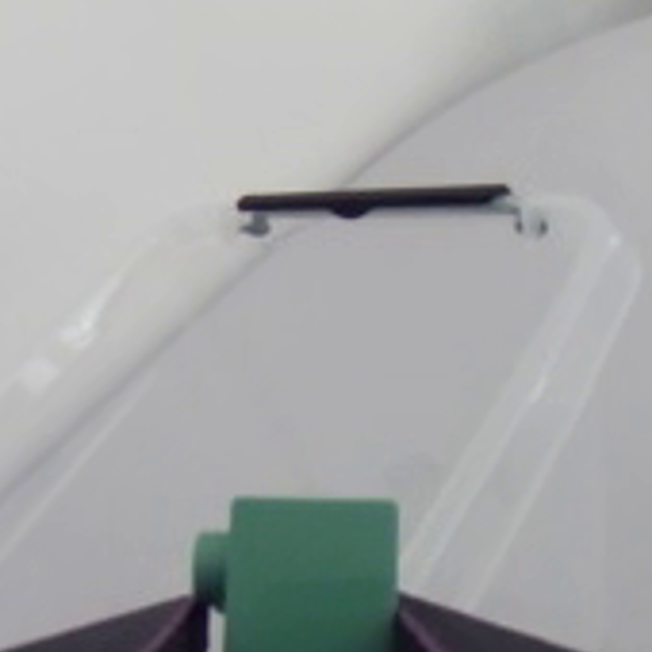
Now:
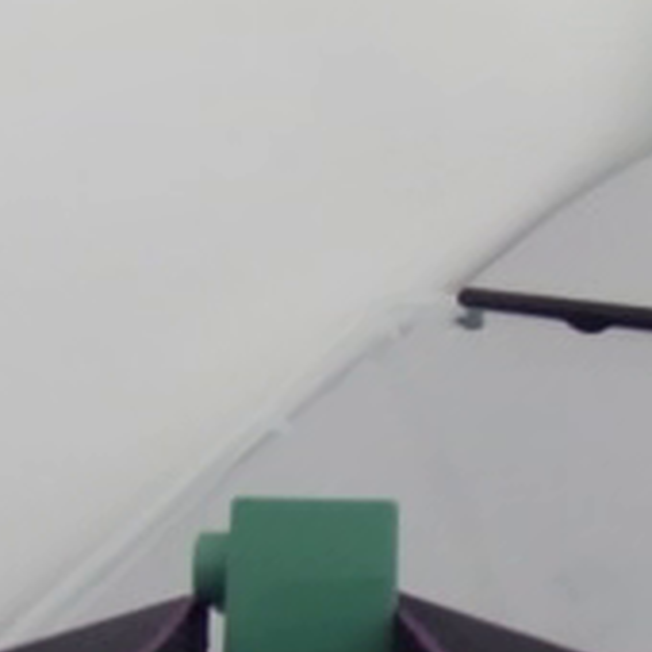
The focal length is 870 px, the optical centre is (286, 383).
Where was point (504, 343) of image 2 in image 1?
[290, 246]
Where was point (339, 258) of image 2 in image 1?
[176, 206]
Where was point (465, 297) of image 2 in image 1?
[244, 203]
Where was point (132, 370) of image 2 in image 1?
out of view
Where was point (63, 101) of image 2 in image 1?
out of view
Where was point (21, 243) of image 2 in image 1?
out of view
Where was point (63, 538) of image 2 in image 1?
out of view
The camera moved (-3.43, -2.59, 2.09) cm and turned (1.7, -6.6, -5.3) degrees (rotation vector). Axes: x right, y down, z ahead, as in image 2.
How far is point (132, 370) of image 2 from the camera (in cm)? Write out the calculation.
Match in image 1: out of view, so can't triangulate
Depth ≈ 54.8 cm
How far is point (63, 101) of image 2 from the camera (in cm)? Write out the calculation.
Match in image 1: out of view, so can't triangulate
Depth ≈ 47.9 cm
